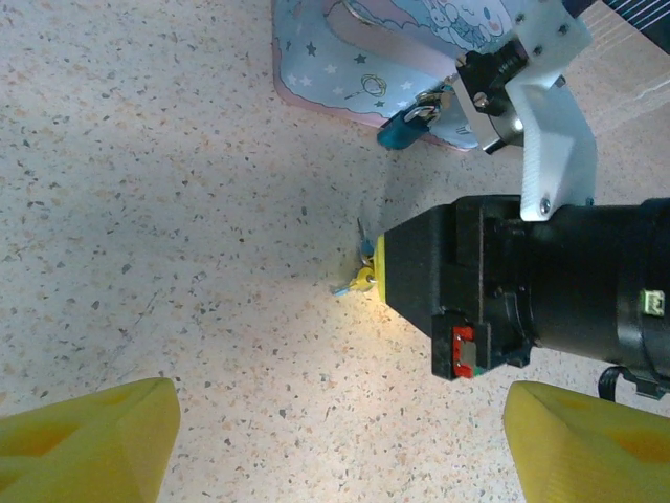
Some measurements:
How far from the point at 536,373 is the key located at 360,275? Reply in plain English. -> Best guess: 17.0 centimeters.
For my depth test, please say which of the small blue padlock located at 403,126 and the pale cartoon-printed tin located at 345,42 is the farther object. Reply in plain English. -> That would be the small blue padlock.
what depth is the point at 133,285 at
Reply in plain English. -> 17.4 centimeters or so.
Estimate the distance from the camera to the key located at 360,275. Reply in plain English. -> Roughly 22.8 centimeters from the viewpoint.
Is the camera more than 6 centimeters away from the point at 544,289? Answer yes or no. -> yes
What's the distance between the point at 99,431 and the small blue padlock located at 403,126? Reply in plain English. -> approx 22.9 centimeters
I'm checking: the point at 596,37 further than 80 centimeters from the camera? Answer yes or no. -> no
